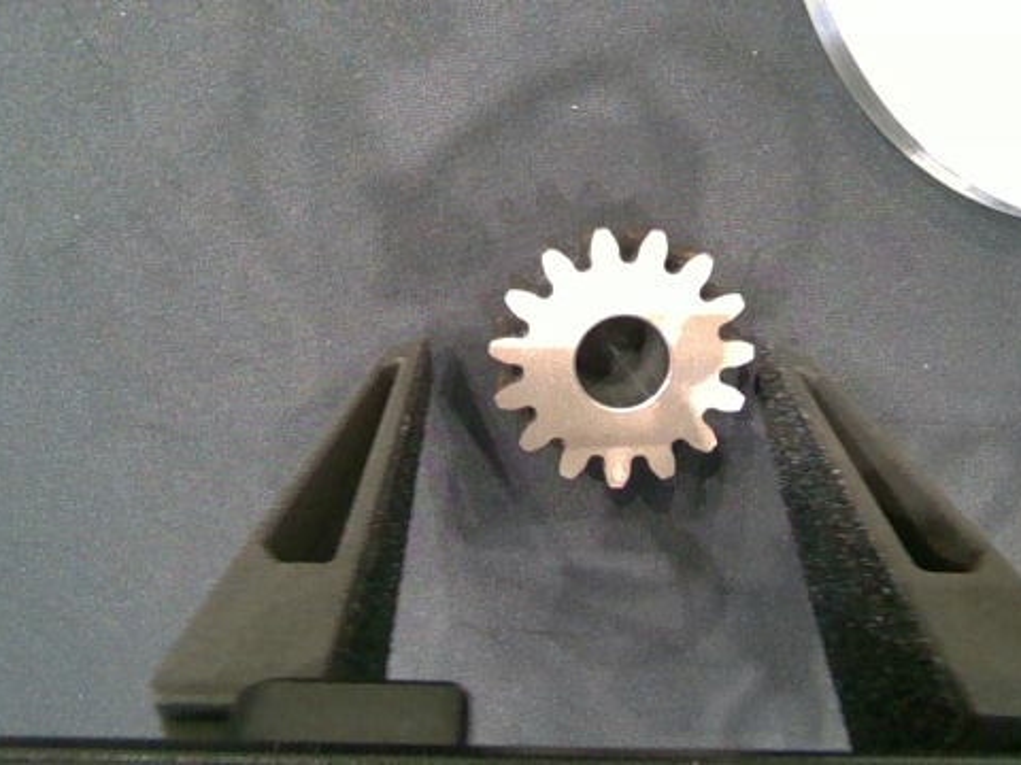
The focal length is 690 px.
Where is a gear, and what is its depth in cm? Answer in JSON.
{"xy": [624, 353], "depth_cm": 13.0}
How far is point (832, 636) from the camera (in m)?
0.091
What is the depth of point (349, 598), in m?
0.073
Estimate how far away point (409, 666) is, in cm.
15.0
